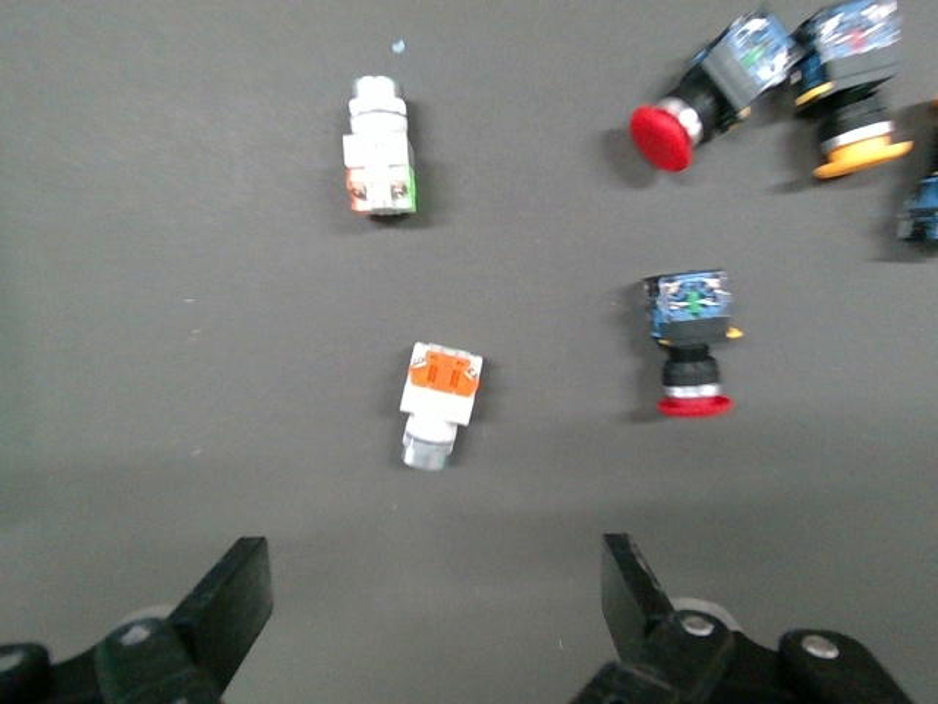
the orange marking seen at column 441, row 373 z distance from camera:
29.0 cm
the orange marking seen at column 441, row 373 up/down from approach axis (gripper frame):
4.3 cm up
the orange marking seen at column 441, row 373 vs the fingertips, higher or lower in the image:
higher
